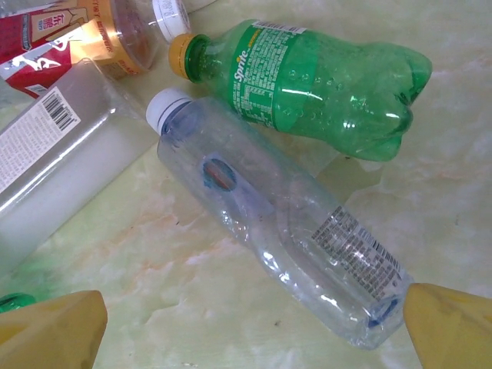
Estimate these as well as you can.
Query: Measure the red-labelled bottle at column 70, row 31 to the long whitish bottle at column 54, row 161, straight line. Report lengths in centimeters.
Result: 8.7 centimeters
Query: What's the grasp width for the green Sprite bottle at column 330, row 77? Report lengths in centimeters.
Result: 5.7 centimeters
